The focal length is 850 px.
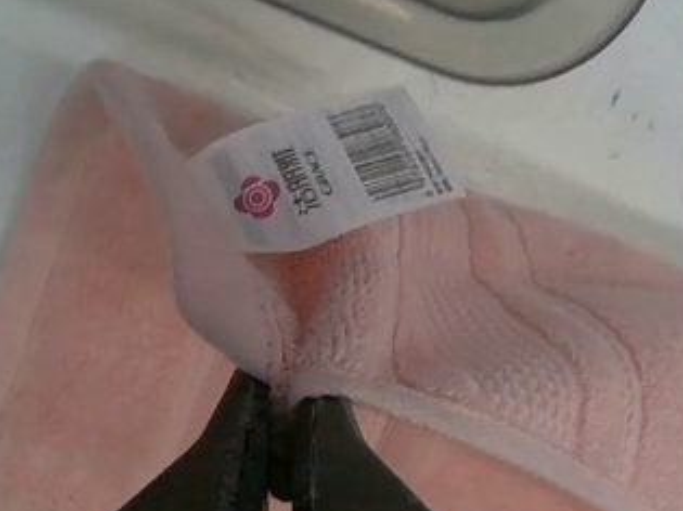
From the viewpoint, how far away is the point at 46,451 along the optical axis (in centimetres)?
25.9

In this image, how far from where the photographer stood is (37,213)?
0.804ft

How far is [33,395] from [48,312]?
0.085ft

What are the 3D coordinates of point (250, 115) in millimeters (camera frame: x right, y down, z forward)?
(-28, -43, 257)

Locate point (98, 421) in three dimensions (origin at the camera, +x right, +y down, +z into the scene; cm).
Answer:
(-7.5, 5.1, 26.1)

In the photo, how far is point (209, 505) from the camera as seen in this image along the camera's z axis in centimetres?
8.8

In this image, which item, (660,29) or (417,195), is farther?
(660,29)

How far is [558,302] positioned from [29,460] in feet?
0.561

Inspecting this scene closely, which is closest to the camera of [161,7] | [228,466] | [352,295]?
[228,466]

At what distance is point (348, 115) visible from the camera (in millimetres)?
191

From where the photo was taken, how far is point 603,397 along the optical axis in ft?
0.873

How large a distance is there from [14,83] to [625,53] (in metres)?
0.199

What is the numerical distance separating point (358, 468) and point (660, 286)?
230 millimetres

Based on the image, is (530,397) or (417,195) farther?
(530,397)

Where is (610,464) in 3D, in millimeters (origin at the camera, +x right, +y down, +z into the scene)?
(88, 68, 277)

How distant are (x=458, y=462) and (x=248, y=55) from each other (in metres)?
0.146

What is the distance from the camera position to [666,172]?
304mm

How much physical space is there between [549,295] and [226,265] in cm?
14.3

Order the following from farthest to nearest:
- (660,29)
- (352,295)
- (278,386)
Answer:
(660,29)
(352,295)
(278,386)

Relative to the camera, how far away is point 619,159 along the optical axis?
0.976 feet

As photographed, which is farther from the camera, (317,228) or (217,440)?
(317,228)

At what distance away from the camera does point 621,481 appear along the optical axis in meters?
0.285

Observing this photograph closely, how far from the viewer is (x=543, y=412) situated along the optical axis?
250 mm
